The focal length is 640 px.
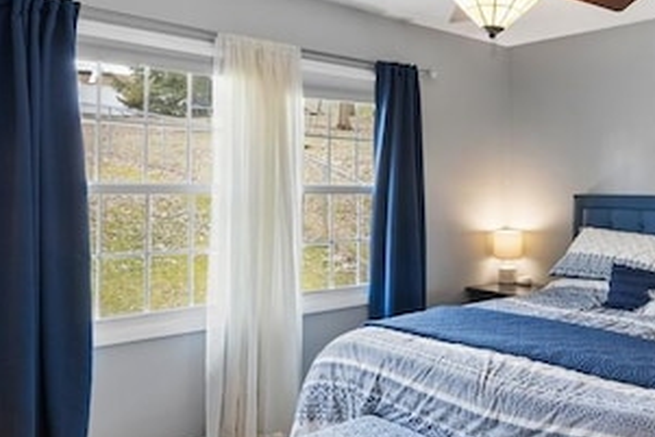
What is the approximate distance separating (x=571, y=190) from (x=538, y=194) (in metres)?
0.28

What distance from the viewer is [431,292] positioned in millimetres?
4357

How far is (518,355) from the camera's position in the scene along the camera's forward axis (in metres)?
2.32

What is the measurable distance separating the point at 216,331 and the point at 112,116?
3.86 ft

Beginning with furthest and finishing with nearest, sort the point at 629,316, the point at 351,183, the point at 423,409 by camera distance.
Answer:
the point at 351,183
the point at 629,316
the point at 423,409

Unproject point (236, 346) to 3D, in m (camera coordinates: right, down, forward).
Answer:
(-0.43, 0.66, 3.49)

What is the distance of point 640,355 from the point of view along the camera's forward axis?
217cm

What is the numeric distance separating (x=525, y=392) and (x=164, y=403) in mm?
2007

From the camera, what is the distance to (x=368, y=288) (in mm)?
4027

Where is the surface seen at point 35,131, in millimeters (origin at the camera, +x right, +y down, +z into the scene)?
(-1159, -367, 2944)

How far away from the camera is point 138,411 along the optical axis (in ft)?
11.1

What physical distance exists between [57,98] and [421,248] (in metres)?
2.14

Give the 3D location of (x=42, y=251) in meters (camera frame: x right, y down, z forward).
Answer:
(-1.14, 0.13, 2.99)

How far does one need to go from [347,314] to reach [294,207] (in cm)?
82

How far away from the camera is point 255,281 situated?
3.53 meters

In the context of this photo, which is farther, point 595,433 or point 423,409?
point 423,409

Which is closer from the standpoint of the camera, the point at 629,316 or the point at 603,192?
the point at 629,316

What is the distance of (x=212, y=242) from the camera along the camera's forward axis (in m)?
3.47

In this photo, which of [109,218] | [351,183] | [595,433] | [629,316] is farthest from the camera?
[351,183]

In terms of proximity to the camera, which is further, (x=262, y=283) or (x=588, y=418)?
(x=262, y=283)

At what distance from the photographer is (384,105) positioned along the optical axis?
3.94 m

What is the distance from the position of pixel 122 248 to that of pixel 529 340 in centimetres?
204

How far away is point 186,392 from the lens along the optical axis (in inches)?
138
